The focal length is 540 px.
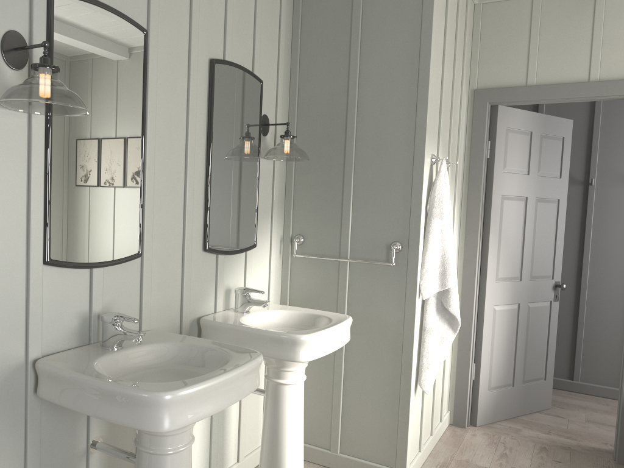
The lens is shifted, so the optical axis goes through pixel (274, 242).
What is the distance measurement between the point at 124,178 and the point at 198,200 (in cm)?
46

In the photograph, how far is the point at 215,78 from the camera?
92.0 inches

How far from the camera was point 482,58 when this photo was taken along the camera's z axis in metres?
3.42

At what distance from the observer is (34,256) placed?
1.63m

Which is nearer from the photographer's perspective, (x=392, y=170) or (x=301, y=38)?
(x=392, y=170)

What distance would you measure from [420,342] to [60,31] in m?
2.17

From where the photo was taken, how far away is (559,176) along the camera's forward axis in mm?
3807

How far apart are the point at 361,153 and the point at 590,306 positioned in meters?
2.76

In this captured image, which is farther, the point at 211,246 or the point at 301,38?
the point at 301,38

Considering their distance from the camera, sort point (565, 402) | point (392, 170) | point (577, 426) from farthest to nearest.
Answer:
1. point (565, 402)
2. point (577, 426)
3. point (392, 170)

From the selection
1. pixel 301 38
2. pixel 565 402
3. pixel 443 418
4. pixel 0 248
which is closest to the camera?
pixel 0 248

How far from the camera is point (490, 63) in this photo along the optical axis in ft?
11.2

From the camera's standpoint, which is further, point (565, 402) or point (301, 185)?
point (565, 402)

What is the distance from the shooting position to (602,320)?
14.0 ft

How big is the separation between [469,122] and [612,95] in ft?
2.57

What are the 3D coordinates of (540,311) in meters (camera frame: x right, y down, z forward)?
(1.89, 0.49, 3.81)

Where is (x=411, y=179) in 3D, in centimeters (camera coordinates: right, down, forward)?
(67, -31, 265)

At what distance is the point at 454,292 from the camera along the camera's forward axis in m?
2.72

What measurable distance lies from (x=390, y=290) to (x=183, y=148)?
1259mm

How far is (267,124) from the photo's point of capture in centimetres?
274

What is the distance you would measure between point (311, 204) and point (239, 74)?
2.64ft

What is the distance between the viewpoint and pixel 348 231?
2807 mm

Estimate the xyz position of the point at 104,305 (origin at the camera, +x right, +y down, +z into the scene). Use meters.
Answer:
(-0.60, 0.22, 1.90)
